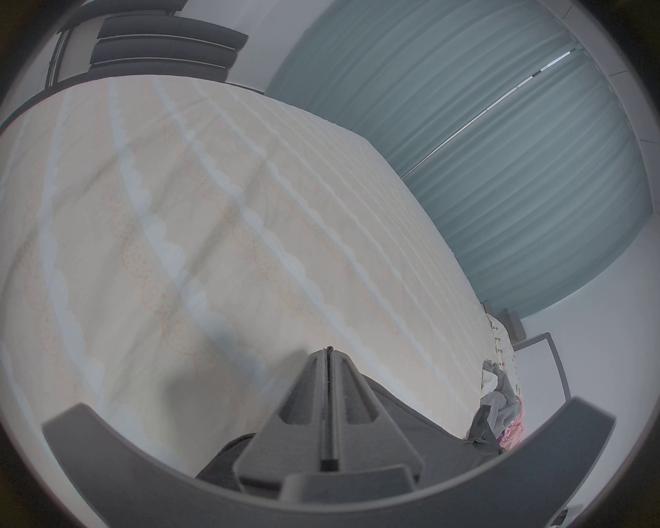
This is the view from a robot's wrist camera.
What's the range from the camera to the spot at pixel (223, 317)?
0.101 m
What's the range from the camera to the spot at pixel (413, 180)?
1.109 m
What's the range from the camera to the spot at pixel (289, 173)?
0.224 m
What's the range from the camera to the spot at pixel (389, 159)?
1.130 m
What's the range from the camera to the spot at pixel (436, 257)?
0.562 m
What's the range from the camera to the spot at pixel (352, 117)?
1.119 m
